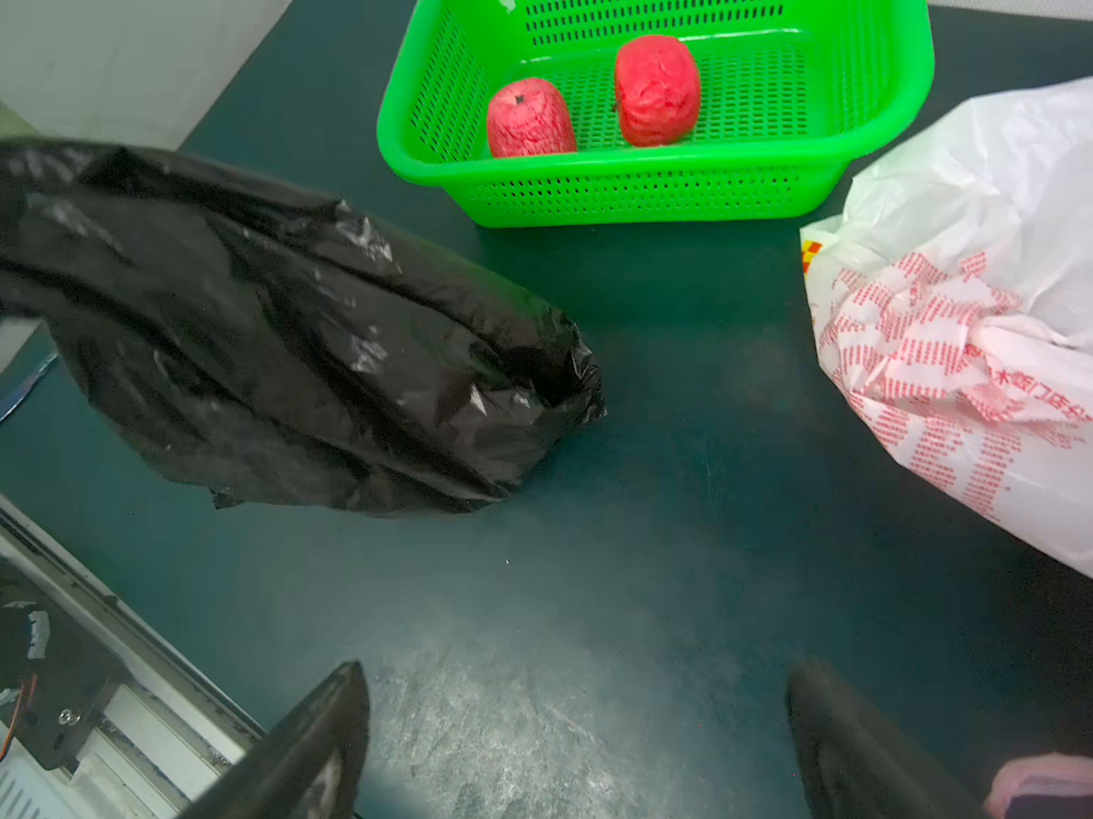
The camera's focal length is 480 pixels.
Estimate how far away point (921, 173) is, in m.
0.300
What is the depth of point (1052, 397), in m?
0.233
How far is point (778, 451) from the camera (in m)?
0.326
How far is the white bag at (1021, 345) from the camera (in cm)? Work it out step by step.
Real span ≈ 23.9 cm
Edges: (1021, 91), (1021, 537)
Span in pixels = 537 − 91 = 446 px
Depth = focal length × real span / span in pixels = 480 × 23.9 / 446 = 25.7 cm
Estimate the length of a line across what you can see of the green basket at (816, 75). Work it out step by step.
Real span ≈ 36.4 cm
Edges: (380, 113), (916, 113)
Span in pixels = 916 − 380 = 536 px
